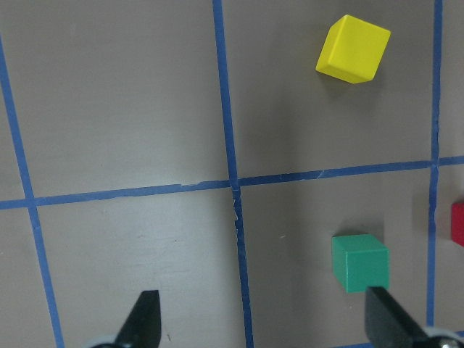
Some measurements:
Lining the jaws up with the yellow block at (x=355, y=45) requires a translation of ten centimetres right and sixteen centimetres up.
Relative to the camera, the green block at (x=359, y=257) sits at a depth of thirty-seven centimetres.
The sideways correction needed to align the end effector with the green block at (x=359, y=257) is twelve centimetres right.
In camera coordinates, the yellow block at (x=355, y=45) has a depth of thirty-three centimetres.
